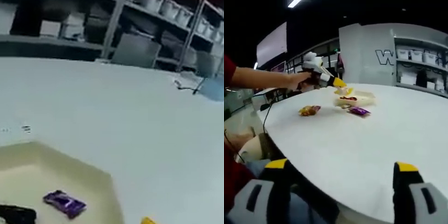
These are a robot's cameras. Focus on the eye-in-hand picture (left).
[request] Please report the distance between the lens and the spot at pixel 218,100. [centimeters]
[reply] approximately 107.7 centimeters
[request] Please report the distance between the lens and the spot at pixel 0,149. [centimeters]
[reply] approximately 26.1 centimeters
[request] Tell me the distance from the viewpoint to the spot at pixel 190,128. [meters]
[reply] approximately 0.595 meters
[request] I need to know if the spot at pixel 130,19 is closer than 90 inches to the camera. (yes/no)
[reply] no
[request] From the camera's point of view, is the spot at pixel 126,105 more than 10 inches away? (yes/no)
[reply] yes
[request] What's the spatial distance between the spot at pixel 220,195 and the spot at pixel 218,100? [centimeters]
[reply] approximately 85.4 centimeters
